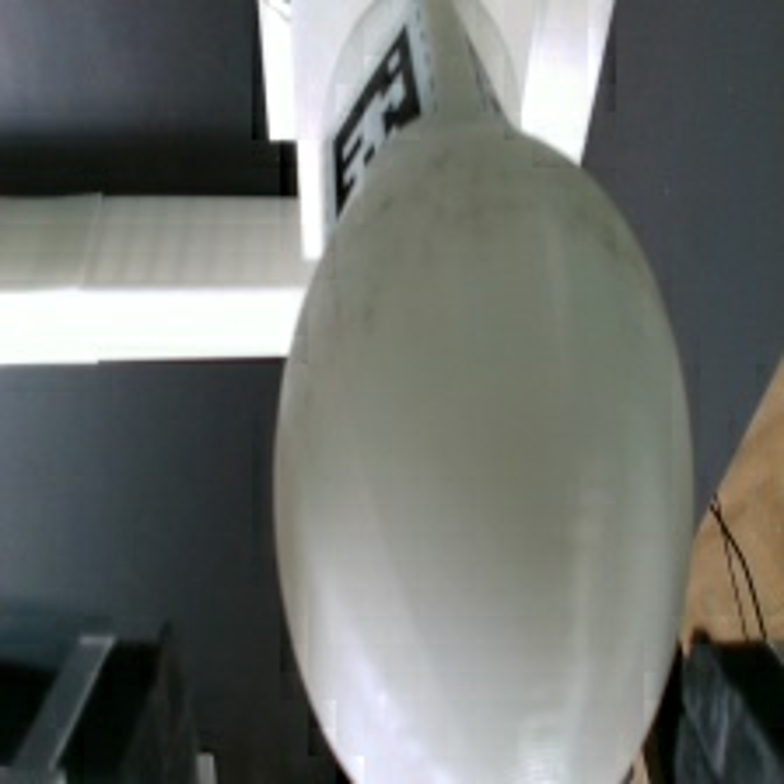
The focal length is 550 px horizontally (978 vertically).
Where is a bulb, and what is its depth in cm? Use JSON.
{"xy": [474, 456], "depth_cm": 6.2}
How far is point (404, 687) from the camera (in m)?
0.062
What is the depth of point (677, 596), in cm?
7.0
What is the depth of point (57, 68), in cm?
18.8
